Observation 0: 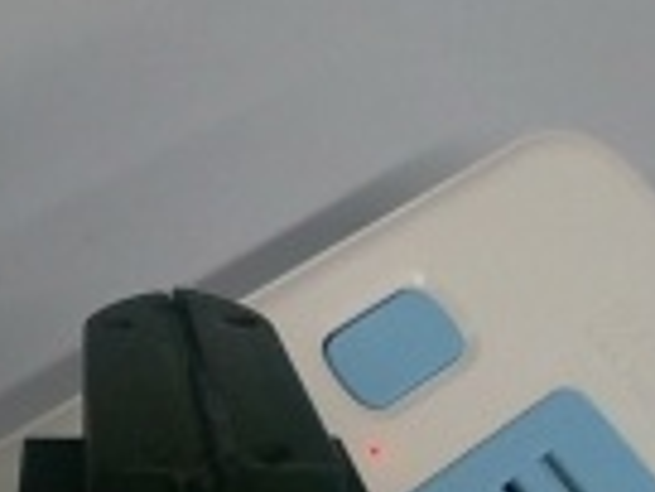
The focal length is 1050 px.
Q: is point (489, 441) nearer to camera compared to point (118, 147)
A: yes
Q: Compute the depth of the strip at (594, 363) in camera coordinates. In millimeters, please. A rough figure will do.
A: I'd say 145 millimetres.
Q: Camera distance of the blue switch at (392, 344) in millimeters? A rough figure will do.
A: About 137 millimetres from the camera.
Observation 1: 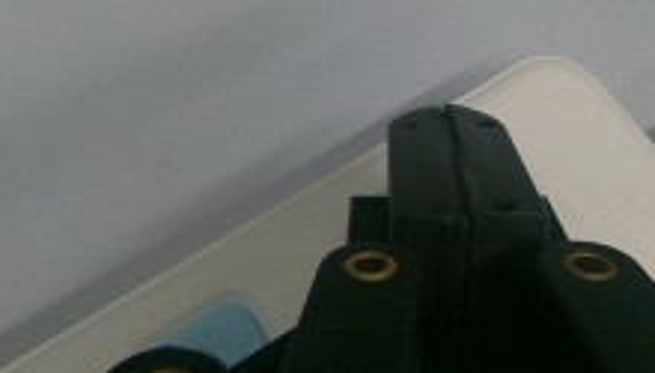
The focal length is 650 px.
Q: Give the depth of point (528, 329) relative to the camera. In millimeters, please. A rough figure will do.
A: 76 millimetres or so.
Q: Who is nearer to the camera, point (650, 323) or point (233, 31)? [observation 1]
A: Should be point (650, 323).
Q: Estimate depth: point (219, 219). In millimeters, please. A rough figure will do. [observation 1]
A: I'd say 143 millimetres.
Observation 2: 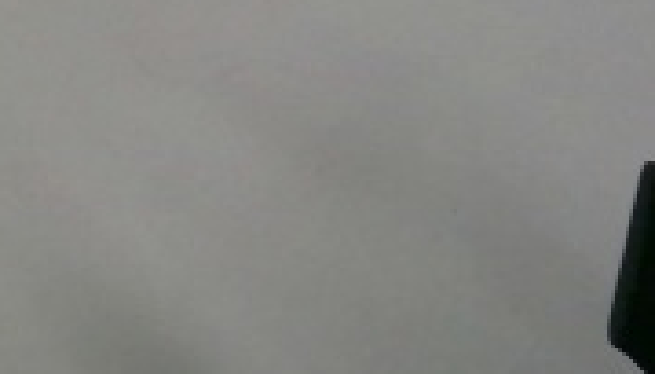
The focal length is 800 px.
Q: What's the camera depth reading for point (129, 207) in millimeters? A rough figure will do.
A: I'd say 182 millimetres.
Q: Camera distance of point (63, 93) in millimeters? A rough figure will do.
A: About 204 millimetres from the camera.
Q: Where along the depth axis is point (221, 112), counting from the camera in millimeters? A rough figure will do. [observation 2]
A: Estimated at 195 millimetres.
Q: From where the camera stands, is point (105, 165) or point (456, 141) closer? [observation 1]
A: Point (456, 141) is nearer the lens.
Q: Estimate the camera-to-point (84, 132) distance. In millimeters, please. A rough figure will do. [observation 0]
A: Estimated at 175 millimetres.
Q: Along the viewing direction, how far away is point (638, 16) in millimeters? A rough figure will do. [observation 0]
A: Point (638, 16) sits about 227 millimetres away.
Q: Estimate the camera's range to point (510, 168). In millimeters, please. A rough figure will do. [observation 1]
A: The camera is 86 millimetres from point (510, 168).
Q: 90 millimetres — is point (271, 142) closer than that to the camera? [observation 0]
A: no
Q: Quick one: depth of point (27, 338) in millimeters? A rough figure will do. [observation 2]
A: Roughly 167 millimetres.
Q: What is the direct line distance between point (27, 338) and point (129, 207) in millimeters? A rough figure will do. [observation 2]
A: The distance is about 38 millimetres.
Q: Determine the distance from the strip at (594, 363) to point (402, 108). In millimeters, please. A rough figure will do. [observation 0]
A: Close to 70 millimetres.
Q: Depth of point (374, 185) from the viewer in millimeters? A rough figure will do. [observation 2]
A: 180 millimetres or so.
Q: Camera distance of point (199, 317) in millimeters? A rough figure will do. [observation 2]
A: Looks like 167 millimetres.
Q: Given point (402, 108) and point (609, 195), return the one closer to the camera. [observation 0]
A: Point (609, 195) is closer.
